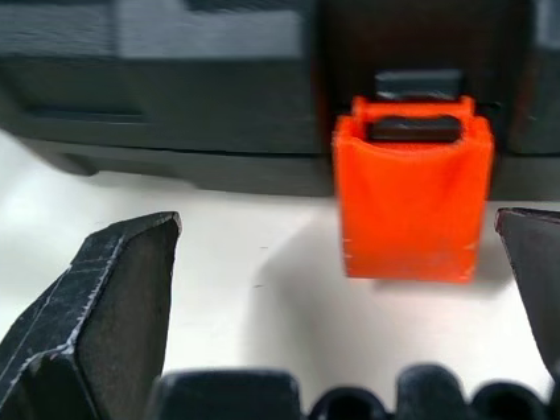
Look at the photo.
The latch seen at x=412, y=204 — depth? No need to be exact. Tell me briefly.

100 millimeters, roughly.

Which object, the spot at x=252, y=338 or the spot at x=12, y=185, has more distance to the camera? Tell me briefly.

The spot at x=12, y=185 is further away.

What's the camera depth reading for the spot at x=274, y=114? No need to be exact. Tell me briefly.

105 millimeters or so.

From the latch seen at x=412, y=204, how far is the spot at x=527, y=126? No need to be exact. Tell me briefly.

Approximately 27 millimeters.

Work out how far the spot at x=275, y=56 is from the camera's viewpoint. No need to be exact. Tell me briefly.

Approximately 93 millimeters.

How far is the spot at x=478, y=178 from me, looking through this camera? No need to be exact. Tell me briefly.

It's roughly 95 millimeters from the lens.

